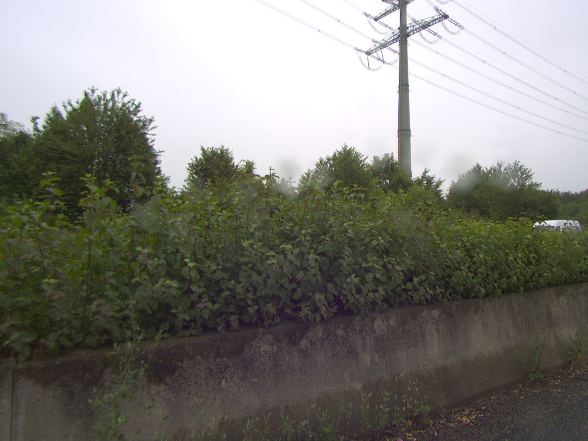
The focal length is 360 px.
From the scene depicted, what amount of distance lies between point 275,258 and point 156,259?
0.88 metres

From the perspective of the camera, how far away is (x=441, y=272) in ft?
11.4

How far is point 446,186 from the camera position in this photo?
4903cm

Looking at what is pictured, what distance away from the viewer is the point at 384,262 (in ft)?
9.63

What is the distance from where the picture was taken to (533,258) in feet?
13.7

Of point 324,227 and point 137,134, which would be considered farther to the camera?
point 137,134

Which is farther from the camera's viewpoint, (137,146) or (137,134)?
(137,134)

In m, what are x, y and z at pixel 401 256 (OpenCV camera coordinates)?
(0.91, 0.29, 3.06)

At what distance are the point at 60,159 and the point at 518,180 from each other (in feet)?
141

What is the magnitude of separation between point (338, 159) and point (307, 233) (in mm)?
28467

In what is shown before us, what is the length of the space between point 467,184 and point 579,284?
45914 mm

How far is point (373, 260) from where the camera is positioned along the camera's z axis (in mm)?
3113

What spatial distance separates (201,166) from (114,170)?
25.2ft

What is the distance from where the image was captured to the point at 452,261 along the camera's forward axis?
3353 mm

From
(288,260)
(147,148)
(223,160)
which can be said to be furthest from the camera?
(223,160)

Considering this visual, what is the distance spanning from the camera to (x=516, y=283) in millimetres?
3825

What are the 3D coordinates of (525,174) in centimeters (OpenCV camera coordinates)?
(2637, -504, 4073)

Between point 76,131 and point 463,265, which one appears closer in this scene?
point 463,265

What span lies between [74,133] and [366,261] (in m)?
26.4

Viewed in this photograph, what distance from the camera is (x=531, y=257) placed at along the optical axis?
4030mm

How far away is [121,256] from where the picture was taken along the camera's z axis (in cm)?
223

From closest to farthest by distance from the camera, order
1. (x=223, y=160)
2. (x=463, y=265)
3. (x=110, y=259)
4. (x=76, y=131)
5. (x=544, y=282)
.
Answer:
(x=110, y=259)
(x=463, y=265)
(x=544, y=282)
(x=76, y=131)
(x=223, y=160)

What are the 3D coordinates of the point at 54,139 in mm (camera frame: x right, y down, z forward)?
(-15464, -5036, 23689)
